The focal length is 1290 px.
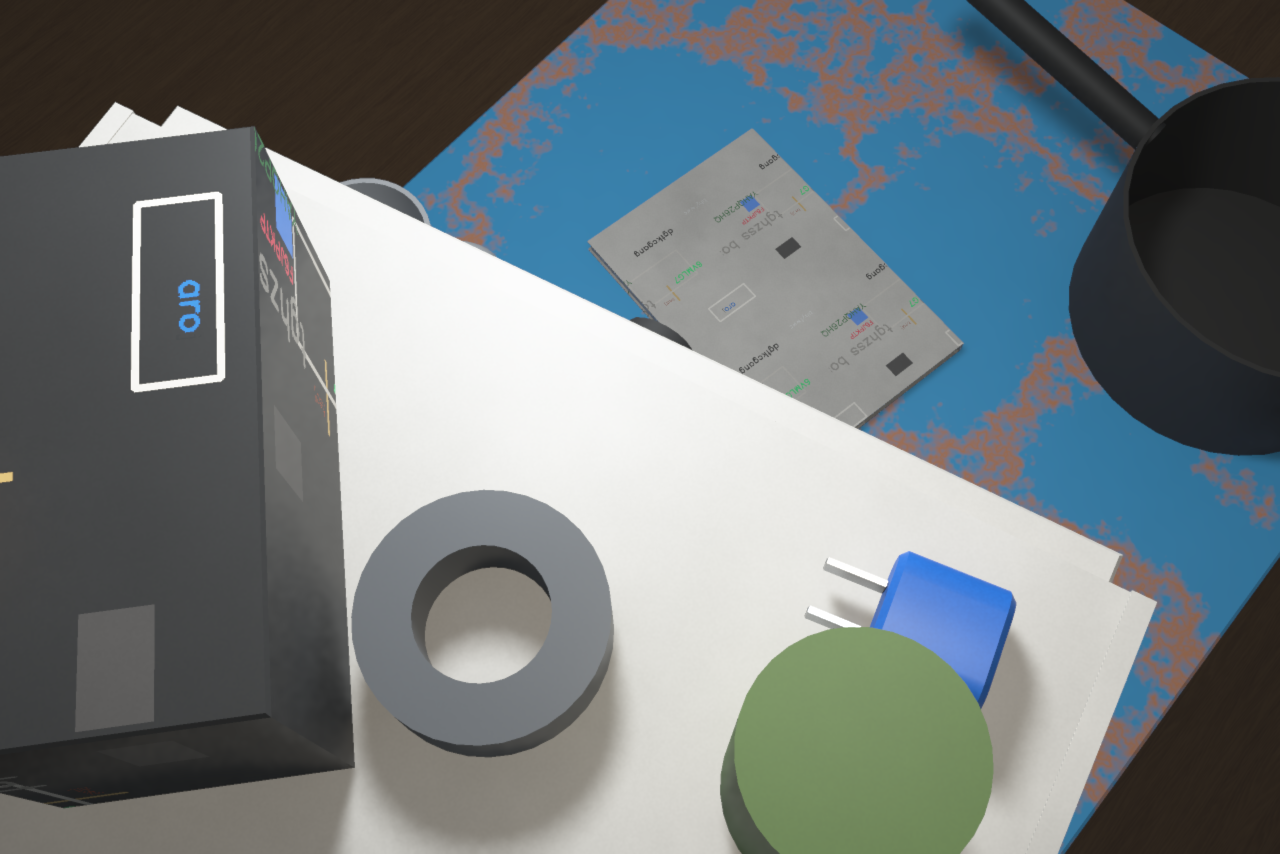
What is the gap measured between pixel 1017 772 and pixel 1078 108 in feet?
2.32

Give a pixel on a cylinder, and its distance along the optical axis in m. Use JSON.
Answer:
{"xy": [857, 751], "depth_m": 0.243}

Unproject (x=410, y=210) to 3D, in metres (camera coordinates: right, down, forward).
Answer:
(-0.139, -0.131, 0.785)

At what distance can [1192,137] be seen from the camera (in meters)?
0.81

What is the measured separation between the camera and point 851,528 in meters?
0.32

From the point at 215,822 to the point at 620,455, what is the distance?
0.420ft

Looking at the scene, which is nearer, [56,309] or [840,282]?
[56,309]

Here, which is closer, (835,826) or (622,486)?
(835,826)

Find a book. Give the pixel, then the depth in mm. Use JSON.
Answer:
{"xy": [775, 285], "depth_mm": 837}

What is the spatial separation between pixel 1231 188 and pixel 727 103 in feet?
1.13

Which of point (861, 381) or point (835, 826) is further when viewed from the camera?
point (861, 381)

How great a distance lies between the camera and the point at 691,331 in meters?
0.83

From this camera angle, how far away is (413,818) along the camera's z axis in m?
0.29

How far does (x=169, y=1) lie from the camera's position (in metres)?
1.86

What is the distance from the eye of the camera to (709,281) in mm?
839

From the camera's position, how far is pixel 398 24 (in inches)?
72.62

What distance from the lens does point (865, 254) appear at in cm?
84.5

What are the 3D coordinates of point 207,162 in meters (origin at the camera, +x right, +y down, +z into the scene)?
(-0.093, -0.057, 0.277)

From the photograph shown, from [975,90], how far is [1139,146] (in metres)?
0.18
